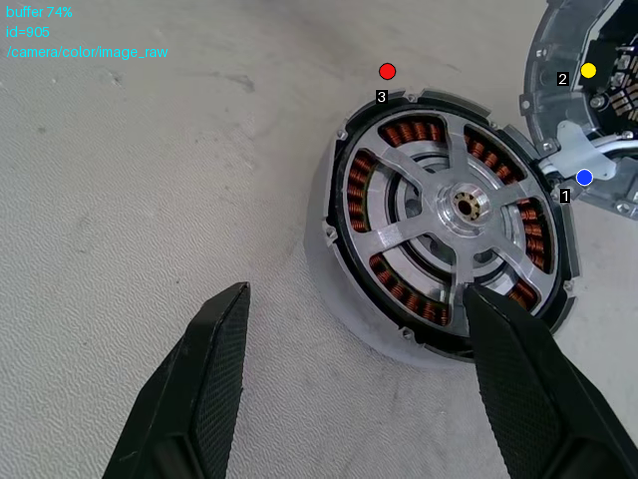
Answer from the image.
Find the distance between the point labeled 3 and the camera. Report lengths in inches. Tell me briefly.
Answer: Around 6.8 inches.
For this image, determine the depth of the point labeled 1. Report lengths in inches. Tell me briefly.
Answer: The camera is 5.2 inches from the point labeled 1.
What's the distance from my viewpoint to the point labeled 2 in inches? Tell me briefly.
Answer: Close to 4.9 inches.
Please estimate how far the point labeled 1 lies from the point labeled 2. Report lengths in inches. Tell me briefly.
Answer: Close to 1.3 inches.
